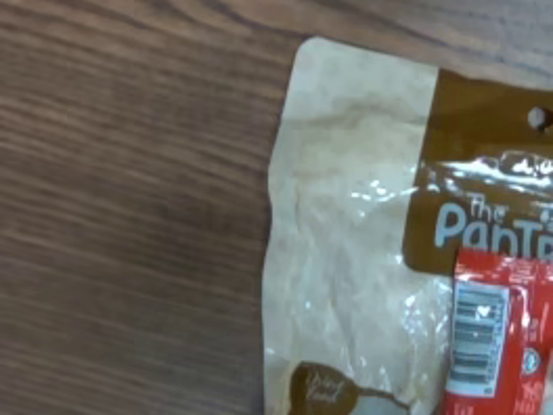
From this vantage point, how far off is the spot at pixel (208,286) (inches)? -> Looks like 9.2 in.
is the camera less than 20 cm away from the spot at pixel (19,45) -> No
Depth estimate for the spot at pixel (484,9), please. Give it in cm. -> It's about 20.8 cm away.
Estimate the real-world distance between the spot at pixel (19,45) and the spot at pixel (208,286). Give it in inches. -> Just about 3.8 in.
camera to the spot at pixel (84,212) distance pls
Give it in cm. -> Maybe 24.0 cm.
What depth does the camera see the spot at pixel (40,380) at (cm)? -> The spot at pixel (40,380) sits about 25.1 cm away.
